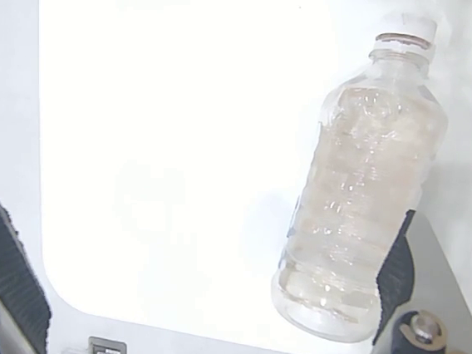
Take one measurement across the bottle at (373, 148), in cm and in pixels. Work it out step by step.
Real size ≈ 17.8 cm
Edge pixels: (310, 332), (419, 16)
Apparent size = √((419 − 310)² + (332 − 16)²) = 334 px
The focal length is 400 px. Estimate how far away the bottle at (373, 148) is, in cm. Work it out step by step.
Distance from the camera = focal length × real size / apparent size = 400 × 17.8 / 334 = 21.3 cm
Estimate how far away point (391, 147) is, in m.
0.198
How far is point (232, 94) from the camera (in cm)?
28.1
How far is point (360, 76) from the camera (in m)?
0.216
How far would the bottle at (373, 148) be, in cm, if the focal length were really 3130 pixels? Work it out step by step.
Distance from the camera = focal length × real size / apparent size = 3130 × 17.8 / 334 = 166.8 cm
